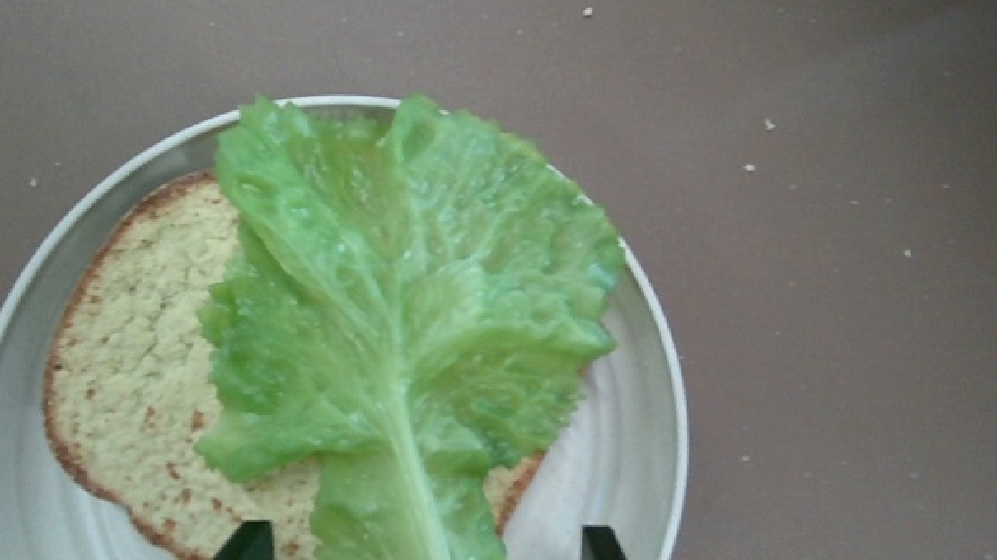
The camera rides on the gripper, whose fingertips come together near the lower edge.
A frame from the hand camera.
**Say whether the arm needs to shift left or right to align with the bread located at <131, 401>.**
left

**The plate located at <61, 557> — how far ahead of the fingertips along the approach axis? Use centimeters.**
1.8 cm

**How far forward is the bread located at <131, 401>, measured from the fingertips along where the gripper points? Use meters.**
0.018 m

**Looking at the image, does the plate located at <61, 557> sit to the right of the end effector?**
nope

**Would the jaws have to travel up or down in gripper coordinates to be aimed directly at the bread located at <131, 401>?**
up

